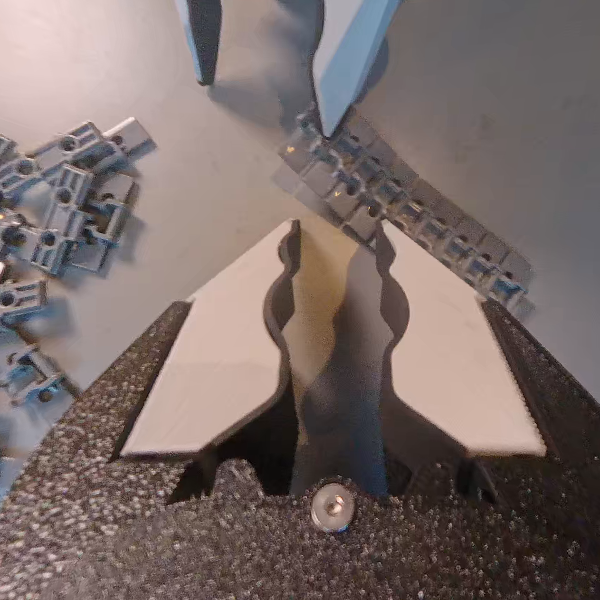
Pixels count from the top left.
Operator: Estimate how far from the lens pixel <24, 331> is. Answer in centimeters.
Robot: 15.1 centimeters
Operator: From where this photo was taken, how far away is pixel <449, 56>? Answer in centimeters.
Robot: 16.0 centimeters
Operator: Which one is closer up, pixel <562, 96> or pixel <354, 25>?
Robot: pixel <354, 25>
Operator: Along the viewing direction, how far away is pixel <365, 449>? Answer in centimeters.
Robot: 14.9 centimeters
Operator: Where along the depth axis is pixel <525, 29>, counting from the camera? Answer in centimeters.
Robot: 16.1 centimeters
